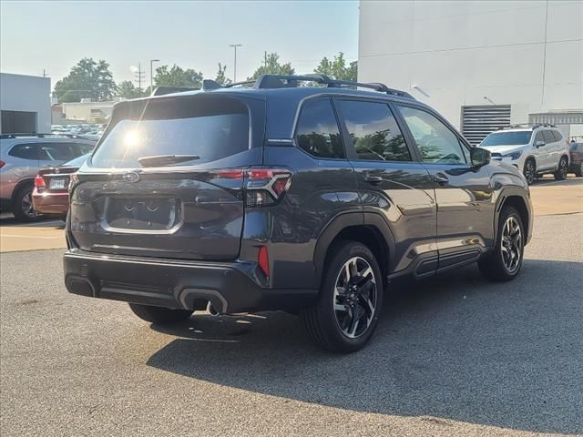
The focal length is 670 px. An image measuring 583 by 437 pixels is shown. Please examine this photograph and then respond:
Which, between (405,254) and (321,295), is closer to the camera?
(321,295)

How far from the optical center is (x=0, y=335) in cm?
557

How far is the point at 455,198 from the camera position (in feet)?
19.5

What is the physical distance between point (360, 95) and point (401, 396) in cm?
243

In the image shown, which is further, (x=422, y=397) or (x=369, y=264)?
(x=369, y=264)

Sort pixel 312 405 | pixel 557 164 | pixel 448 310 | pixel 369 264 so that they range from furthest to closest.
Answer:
1. pixel 557 164
2. pixel 448 310
3. pixel 369 264
4. pixel 312 405

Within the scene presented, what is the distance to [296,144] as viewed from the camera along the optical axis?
174 inches

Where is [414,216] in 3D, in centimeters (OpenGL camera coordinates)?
(99, 2, -536)

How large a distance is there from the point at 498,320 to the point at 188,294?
2.76m

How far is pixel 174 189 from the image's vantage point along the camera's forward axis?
14.0ft

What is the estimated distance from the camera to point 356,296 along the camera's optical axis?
4.81 m

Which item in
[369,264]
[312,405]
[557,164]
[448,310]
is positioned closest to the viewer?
[312,405]

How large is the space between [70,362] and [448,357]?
2.70 m

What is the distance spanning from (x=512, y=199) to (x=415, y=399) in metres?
3.74

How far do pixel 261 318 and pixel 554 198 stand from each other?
12447mm

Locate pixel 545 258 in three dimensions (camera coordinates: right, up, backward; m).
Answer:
(3.19, -0.50, -8.41)

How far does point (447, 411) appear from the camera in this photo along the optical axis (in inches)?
149

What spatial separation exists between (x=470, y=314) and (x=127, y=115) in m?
3.27

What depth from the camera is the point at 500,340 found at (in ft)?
16.3

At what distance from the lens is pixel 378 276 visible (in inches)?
196

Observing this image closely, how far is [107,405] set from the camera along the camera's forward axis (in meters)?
4.05

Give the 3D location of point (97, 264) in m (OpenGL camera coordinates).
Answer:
(-1.33, -0.32, -4.58)

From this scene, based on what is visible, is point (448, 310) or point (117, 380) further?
point (448, 310)
